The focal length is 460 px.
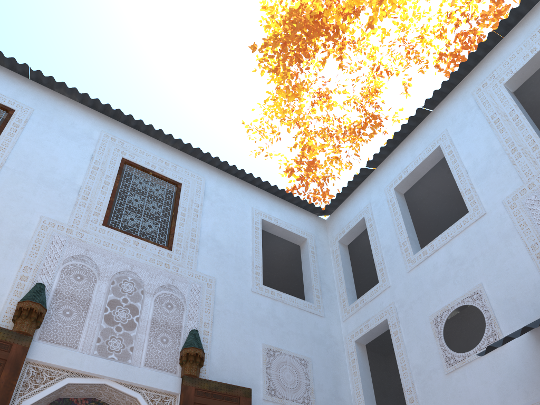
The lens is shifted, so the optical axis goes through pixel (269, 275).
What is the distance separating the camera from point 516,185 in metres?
3.66

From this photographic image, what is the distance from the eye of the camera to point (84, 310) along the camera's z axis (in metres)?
3.45

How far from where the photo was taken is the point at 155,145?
502 centimetres

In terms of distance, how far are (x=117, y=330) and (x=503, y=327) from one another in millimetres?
2855

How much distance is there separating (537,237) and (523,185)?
0.49m

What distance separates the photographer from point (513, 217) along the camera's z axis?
3570 millimetres

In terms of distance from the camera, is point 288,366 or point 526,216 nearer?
point 526,216

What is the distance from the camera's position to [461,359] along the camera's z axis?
3.55m

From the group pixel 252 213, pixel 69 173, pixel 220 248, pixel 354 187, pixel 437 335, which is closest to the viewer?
pixel 437 335

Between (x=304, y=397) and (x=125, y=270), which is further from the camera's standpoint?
(x=304, y=397)

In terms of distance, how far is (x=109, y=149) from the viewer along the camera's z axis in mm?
4579

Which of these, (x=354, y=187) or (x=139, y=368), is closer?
(x=139, y=368)

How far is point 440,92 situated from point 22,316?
4399 millimetres

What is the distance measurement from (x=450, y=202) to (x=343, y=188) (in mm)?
1434

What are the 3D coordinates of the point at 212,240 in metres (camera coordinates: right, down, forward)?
(-0.58, -0.35, 4.66)

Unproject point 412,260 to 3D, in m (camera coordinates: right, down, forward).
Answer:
(1.35, -0.14, 4.39)

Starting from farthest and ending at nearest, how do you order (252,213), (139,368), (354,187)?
(354,187) → (252,213) → (139,368)

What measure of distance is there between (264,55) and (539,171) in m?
6.89

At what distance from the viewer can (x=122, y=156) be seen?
4.61 metres

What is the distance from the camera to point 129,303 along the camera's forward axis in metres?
3.71

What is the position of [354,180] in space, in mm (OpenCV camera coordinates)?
(1010, -1146, 5548)

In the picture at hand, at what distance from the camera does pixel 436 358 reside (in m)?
3.77

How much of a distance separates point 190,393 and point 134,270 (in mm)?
1165
